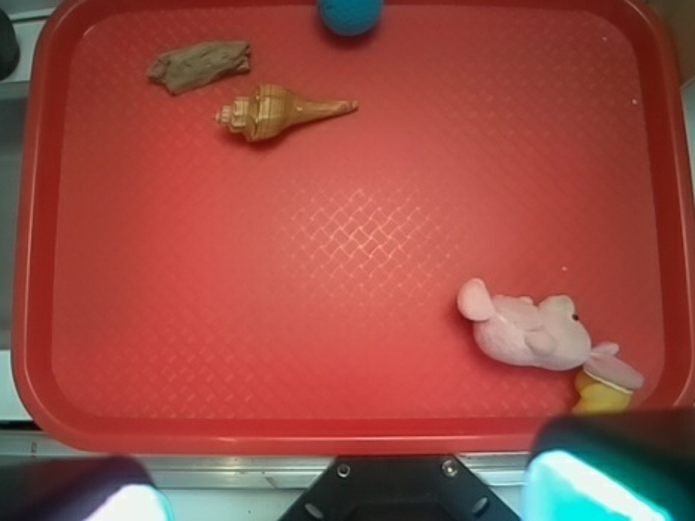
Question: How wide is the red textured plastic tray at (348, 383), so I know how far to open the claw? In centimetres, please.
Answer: 27.2

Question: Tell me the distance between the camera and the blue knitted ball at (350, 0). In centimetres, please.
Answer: 30.7

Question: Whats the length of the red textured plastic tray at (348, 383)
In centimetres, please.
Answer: 43.7

